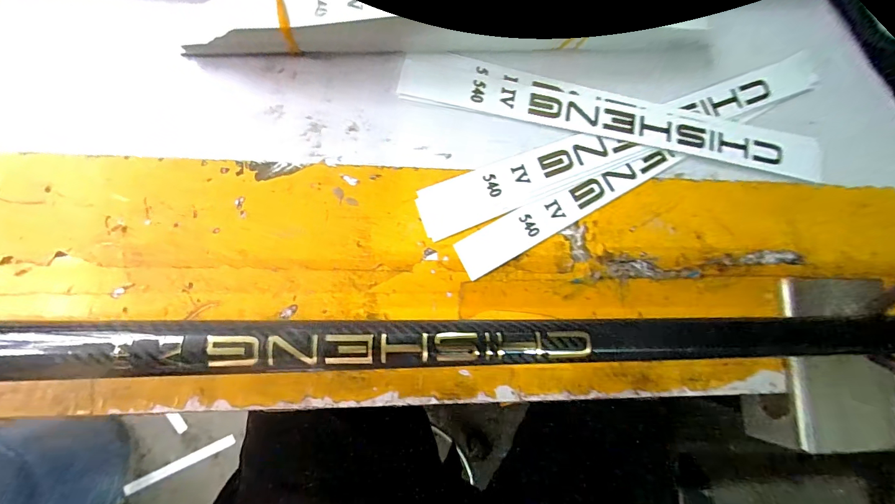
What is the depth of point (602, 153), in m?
0.20
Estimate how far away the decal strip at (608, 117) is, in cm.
20.1
